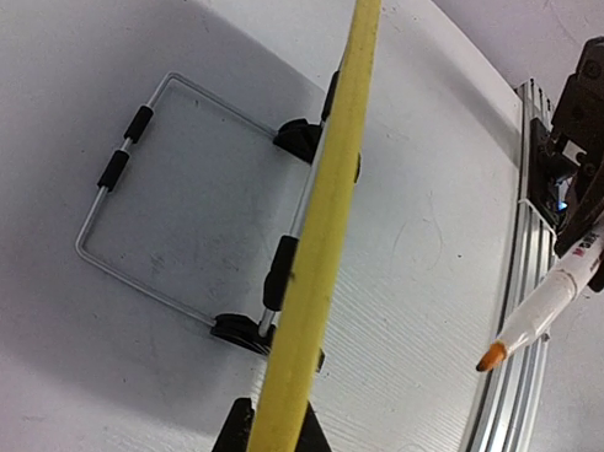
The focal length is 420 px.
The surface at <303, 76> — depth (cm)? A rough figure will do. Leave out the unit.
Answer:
37
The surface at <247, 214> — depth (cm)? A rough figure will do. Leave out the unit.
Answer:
30
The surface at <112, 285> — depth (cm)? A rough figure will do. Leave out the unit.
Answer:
23
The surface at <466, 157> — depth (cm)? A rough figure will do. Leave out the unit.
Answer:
48
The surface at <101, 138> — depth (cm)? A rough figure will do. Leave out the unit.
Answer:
25
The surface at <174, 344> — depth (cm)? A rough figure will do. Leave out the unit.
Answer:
24
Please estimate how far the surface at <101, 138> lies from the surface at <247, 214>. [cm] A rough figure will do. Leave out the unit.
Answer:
12
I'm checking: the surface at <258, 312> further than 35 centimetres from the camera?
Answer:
no
